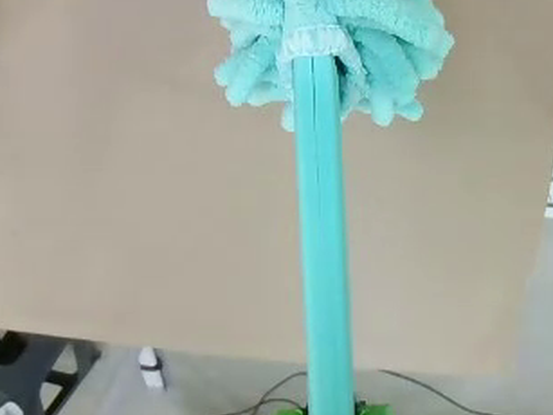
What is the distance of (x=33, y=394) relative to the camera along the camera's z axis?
1.659m

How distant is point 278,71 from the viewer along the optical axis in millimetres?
136

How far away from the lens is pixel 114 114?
1.594 ft

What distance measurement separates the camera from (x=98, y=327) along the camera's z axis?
62.2 centimetres

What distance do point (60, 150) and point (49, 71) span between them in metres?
0.070

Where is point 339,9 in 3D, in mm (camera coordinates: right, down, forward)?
(13, -40, 130)

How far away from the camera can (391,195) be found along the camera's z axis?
481mm

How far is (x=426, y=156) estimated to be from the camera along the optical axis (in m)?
0.457

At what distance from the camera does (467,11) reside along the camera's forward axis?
1.293ft

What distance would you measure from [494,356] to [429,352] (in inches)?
2.32

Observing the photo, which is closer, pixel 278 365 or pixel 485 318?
pixel 485 318

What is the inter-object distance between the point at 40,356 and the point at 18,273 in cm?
124.2

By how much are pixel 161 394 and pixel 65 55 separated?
1803mm

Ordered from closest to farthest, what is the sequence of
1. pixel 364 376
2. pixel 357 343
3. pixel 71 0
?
pixel 71 0
pixel 357 343
pixel 364 376

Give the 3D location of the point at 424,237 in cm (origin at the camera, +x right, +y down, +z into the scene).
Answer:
(11.4, 2.2, 49.6)

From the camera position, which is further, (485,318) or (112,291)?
(112,291)

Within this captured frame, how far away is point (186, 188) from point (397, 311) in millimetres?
202

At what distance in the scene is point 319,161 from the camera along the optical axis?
0.128 meters

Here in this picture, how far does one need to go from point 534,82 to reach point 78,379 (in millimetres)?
1899

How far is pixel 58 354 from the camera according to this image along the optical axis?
1802mm

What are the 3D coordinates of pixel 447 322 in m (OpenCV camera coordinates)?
(0.145, 0.096, 0.536)

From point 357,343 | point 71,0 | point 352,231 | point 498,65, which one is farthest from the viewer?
point 357,343

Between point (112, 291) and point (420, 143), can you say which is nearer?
point (420, 143)
